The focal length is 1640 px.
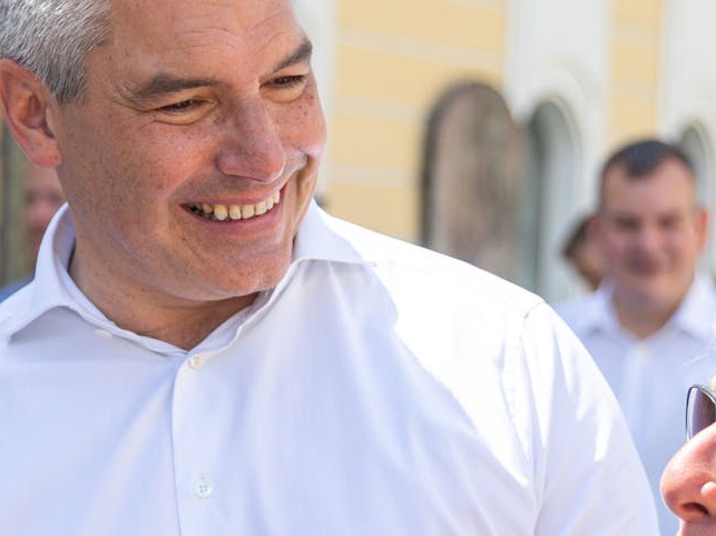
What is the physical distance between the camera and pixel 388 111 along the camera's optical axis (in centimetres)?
780

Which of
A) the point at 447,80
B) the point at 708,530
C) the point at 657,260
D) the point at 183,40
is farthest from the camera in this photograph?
the point at 447,80

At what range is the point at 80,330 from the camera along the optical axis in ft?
6.55

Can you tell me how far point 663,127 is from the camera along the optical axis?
1026cm

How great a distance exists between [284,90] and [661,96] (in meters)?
8.59

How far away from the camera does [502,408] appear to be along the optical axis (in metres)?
1.86

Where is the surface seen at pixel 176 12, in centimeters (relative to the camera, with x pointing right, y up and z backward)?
(-20, 28, -187)

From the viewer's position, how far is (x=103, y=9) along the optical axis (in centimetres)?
190

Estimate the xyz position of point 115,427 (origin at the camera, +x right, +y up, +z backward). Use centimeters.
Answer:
(-28, -18, -192)

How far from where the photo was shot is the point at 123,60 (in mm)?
1911

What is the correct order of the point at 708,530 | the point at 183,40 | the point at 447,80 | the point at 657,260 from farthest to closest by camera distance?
1. the point at 447,80
2. the point at 657,260
3. the point at 183,40
4. the point at 708,530

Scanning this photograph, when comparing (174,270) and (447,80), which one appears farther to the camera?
(447,80)

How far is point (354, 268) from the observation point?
2023 millimetres

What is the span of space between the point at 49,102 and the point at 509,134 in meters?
6.60

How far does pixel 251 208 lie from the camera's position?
6.24 feet

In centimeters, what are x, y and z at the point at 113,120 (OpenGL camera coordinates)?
(-28, 17, -194)

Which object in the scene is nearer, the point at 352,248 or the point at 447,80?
the point at 352,248

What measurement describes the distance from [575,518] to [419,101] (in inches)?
248

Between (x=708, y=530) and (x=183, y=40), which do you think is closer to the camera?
(x=708, y=530)

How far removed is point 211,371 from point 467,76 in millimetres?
6597

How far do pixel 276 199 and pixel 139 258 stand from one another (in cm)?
17

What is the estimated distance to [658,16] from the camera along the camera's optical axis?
10.1 meters

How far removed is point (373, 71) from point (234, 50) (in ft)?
19.3
